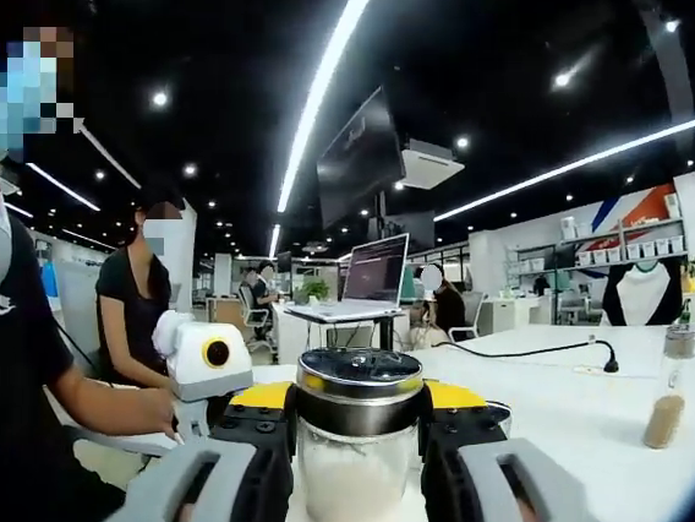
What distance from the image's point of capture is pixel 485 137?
2.972m

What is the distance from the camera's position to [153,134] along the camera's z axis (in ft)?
8.758

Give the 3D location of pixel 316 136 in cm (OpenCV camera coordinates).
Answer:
(-45.0, -174.8, 333.4)

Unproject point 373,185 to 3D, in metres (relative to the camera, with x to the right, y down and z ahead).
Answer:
(0.081, -0.237, 0.790)

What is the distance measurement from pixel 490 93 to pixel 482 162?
155.6 centimetres

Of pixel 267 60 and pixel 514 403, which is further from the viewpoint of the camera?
pixel 267 60

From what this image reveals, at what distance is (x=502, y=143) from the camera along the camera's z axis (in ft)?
9.872

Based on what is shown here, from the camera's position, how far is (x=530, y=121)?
236.9 centimetres

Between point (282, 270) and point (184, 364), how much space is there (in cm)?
462.0

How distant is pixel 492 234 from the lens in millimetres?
5179

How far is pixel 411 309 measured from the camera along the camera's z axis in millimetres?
2303

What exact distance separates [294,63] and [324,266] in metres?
4.846

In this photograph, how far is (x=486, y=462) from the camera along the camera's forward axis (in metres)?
0.043

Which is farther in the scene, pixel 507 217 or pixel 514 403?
pixel 507 217

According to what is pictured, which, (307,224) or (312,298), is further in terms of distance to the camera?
(307,224)

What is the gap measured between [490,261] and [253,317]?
474.9 centimetres

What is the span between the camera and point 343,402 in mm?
81
